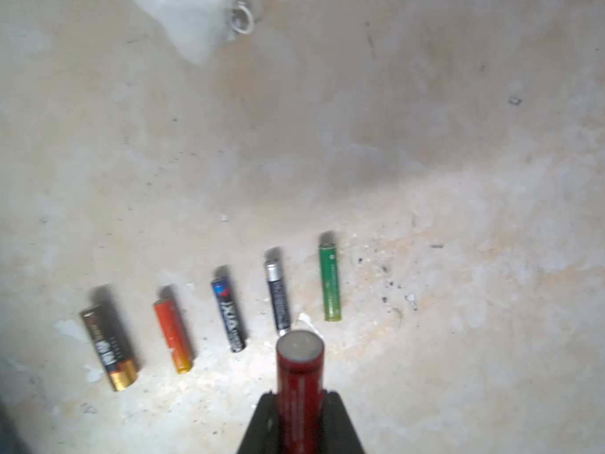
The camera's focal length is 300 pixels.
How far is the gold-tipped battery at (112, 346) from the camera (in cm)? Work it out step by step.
Physical size ≈ 4.9 cm
Edges: (94, 305), (129, 385)
Apparent size = √((129 - 94)² + (385 - 305)²) = 87 px
Depth = focal length · physical size / apparent size = 300 · 4.9 / 87 = 16.9 cm
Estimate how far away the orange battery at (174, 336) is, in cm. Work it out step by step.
Physical size ≈ 4.4 cm
Edges: (161, 299), (187, 371)
Apparent size = √((187 - 161)² + (371 - 299)²) = 77 px
Depth = focal length · physical size / apparent size = 300 · 4.4 / 77 = 17.1 cm
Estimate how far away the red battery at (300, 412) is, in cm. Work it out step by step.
Physical size ≈ 1.1 cm
Edges: (278, 412), (320, 412)
Apparent size = 320 - 278 = 42 px
Depth = focal length · physical size / apparent size = 300 · 1.1 / 42 = 7.9 cm
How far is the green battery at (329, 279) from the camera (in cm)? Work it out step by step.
Physical size ≈ 4.3 cm
Edges: (327, 243), (333, 321)
Apparent size = √((333 - 327)² + (321 - 243)²) = 78 px
Depth = focal length · physical size / apparent size = 300 · 4.3 / 78 = 16.5 cm
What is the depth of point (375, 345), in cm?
18.7
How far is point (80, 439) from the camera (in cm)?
19.3
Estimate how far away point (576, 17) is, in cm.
16.0
